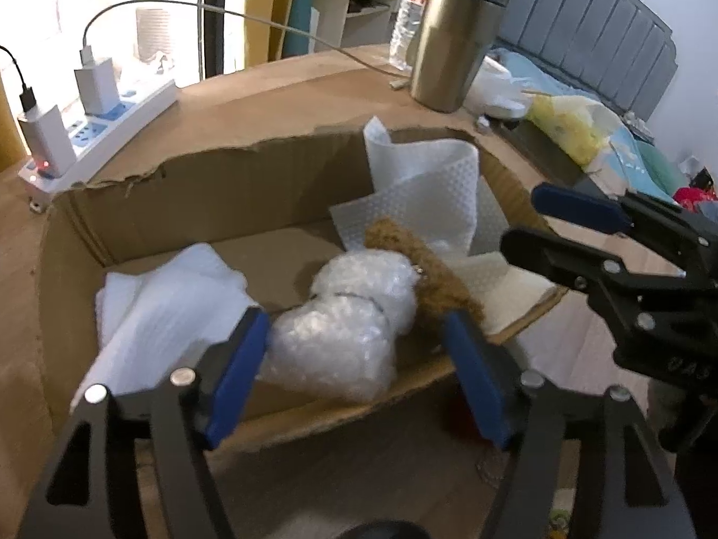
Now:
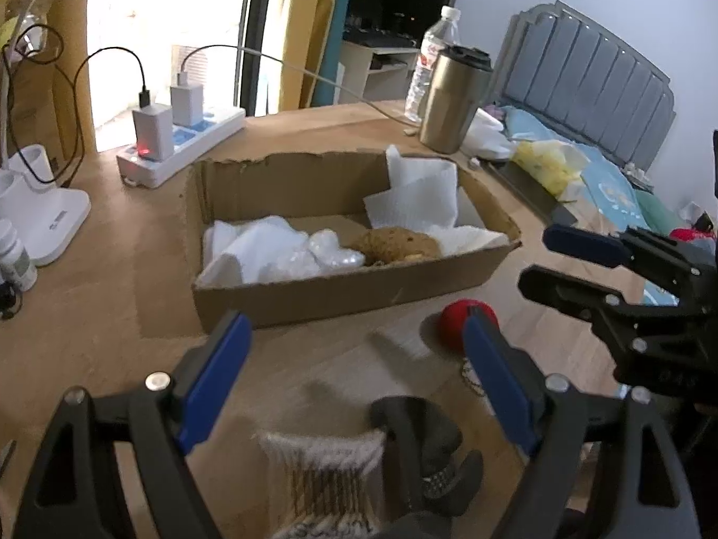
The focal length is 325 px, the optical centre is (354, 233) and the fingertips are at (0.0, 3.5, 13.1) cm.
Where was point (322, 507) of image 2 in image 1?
out of view
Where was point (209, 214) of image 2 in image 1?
[106, 253]
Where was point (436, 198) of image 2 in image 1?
[445, 202]
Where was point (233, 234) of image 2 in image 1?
[131, 296]
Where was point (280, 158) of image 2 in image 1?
[184, 163]
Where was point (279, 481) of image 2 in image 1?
out of view
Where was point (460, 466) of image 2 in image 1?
out of view
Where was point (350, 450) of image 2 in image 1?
out of view
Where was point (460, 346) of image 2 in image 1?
[470, 422]
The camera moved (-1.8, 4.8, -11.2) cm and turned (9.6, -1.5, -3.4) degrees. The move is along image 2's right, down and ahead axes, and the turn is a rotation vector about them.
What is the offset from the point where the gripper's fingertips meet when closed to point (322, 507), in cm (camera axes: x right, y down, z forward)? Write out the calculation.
In image 1: out of view, so can't triangulate
Estimated depth: about 11.6 cm
Right of the camera: about -1.5 cm
Down from the camera: about 13.4 cm
Offset = (right, down, depth) - fingertips = (-1.5, 13.4, 11.6) - (0.0, 3.5, 13.1) = (-1.5, 9.9, -1.5) cm
Would the fingertips close on that exact spot? no
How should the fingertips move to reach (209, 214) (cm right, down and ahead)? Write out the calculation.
In image 1: (106, 253)
Lens distortion: too large to triangulate
Estimated depth: about 26.5 cm
Right of the camera: about -12.7 cm
Down from the camera: about -1.7 cm
Offset = (right, down, depth) - fingertips = (-12.7, -1.7, 26.5) - (0.0, 3.5, 13.1) = (-12.7, -5.2, 13.4) cm
Would the fingertips close on that exact spot? no
